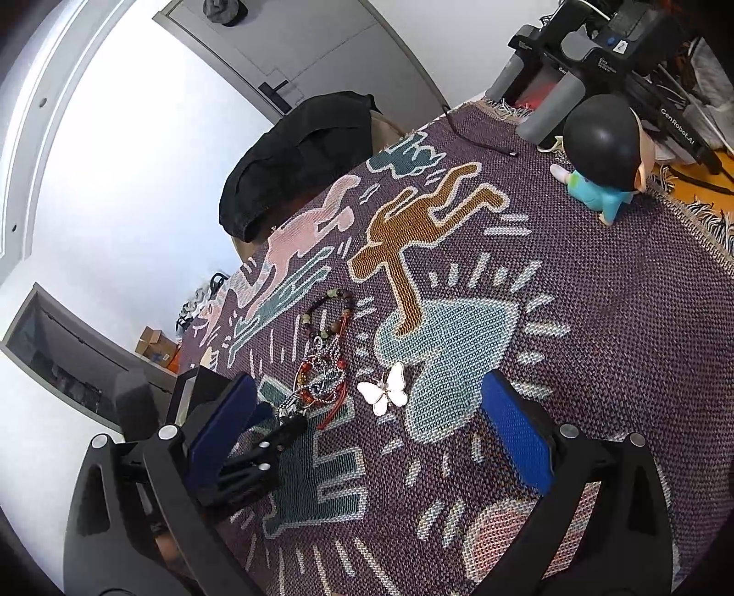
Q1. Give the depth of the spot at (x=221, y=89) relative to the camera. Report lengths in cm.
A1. approximately 113.3 centimeters

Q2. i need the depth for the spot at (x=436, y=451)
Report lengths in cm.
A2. approximately 15.2 centimeters

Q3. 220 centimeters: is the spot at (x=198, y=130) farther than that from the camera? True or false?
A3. false

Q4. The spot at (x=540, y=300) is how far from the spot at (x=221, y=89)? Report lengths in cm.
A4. approximately 179.1 centimeters

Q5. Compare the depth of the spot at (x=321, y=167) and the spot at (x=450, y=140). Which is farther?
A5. the spot at (x=321, y=167)

